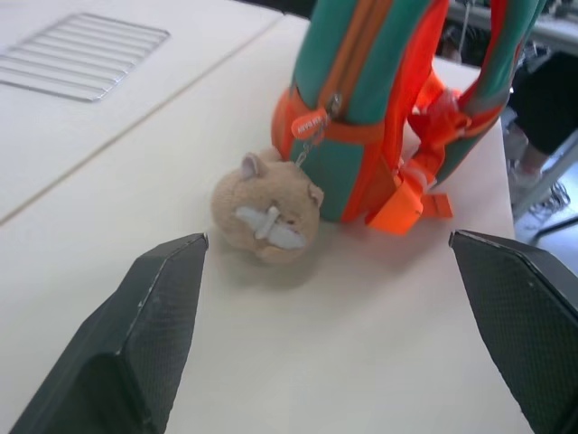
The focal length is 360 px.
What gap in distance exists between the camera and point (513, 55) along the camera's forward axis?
254 millimetres

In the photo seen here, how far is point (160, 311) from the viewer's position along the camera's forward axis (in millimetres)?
68

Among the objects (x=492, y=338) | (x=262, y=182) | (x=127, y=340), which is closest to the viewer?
(x=127, y=340)

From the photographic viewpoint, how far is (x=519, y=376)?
0.073 metres

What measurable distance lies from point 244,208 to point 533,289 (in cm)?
18.9

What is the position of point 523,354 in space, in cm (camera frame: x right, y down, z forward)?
(4.8, 2.8, 7.1)

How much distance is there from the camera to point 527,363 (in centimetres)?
7.0

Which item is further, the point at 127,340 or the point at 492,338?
the point at 492,338

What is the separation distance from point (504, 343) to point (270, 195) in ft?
0.584

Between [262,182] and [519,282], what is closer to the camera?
[519,282]

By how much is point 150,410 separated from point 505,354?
7.4 cm

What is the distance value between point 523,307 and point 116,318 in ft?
0.255

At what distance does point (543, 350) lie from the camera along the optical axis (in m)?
0.066

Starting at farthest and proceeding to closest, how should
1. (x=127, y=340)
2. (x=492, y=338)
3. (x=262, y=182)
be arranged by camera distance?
(x=262, y=182) → (x=492, y=338) → (x=127, y=340)

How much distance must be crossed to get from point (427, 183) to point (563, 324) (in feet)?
0.815

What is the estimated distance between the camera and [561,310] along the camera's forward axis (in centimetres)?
6.2

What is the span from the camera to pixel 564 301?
62mm

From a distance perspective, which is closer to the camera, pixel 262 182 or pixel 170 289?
pixel 170 289

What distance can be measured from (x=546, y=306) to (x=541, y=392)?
1.7cm

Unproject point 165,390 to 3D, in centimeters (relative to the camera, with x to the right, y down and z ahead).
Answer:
(-2.4, 3.4, 6.9)

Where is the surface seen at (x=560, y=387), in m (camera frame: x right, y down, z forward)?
(0.049, 0.031, 0.064)

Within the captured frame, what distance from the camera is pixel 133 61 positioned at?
0.500 m

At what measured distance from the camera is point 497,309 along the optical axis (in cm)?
8.0
